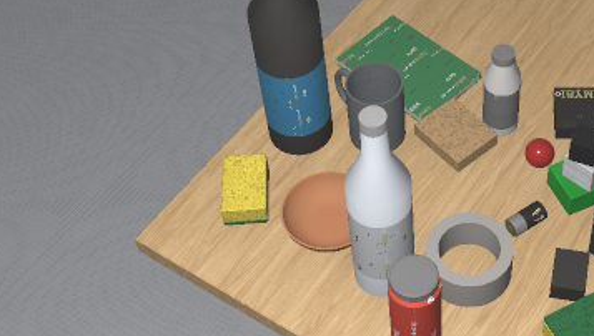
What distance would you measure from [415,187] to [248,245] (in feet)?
0.751

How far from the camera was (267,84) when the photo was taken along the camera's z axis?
148.2cm

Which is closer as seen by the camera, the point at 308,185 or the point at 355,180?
the point at 355,180

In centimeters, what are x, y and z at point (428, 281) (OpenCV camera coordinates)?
(14.5, 12.6, 128.0)

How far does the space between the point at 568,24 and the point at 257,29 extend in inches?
20.70

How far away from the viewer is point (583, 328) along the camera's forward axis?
1.335m

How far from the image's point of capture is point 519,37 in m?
1.671

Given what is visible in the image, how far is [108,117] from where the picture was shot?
278.1 centimetres

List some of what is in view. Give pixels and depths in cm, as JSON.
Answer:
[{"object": "battery", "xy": [526, 218], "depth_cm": 144.9}]

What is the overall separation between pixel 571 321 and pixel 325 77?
1.447 ft

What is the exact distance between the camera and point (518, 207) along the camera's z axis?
4.891 feet

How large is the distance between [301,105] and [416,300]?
34.0 cm

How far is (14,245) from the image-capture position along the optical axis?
2.585 meters

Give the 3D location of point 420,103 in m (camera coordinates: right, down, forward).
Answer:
(0.170, -0.088, 1.596)

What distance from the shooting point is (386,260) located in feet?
4.483

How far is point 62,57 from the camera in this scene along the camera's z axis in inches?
114.76
